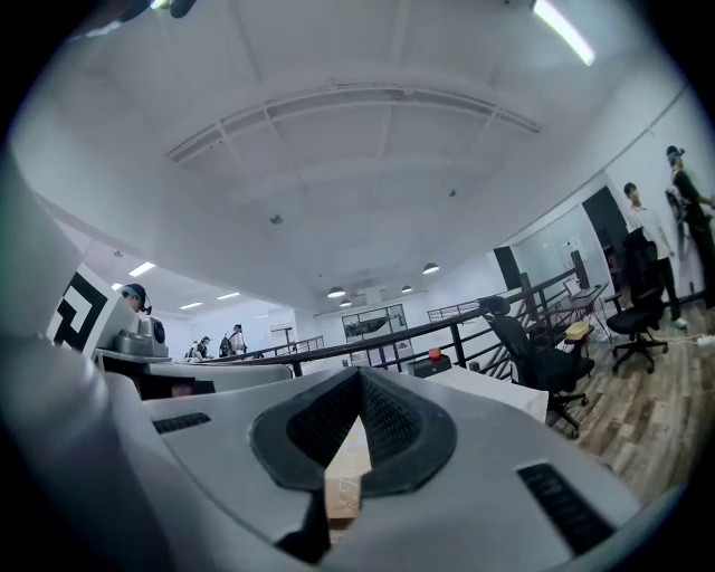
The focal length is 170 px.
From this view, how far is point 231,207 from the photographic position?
2.34 meters

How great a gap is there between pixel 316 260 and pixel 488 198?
4845 mm

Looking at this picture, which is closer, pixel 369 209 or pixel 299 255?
pixel 369 209

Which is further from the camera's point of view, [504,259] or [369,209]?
[504,259]

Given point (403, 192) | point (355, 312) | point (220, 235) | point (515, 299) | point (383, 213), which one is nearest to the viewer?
point (515, 299)

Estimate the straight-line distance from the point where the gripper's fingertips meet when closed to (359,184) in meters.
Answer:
3.31

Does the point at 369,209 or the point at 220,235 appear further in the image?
the point at 369,209

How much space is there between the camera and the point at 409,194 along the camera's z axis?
10.882 feet

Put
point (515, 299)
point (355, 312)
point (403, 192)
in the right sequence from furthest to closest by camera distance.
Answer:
point (355, 312) → point (403, 192) → point (515, 299)

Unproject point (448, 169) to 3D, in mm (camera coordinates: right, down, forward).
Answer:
(1775, -2294, 2747)

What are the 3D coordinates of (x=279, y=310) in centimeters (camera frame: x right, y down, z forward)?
(-302.2, 98.1, 602.0)

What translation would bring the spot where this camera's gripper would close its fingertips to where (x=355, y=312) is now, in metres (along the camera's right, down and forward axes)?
(-0.151, 1.191, 7.291)

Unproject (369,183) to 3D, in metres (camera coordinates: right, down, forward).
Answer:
(0.183, -1.871, 2.863)

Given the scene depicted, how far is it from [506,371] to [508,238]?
9.687ft

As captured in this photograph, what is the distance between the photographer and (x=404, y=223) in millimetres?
4281

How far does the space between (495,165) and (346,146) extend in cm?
326.8

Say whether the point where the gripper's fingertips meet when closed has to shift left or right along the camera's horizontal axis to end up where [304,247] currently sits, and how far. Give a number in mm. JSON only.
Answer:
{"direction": "left", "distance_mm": 1359}

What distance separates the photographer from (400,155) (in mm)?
2394

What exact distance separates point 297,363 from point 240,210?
277.4 cm

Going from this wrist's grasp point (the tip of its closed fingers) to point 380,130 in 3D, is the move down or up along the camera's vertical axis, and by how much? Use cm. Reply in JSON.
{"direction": "up", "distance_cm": 228.0}

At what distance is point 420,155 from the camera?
2.43 metres

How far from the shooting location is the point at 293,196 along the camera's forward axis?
8.623 feet

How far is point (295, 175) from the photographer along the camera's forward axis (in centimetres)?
230.6

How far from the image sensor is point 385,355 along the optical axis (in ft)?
26.22

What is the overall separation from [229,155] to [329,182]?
1600 millimetres

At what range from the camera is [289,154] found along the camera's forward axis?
6.443 feet

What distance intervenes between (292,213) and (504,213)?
4.64 metres
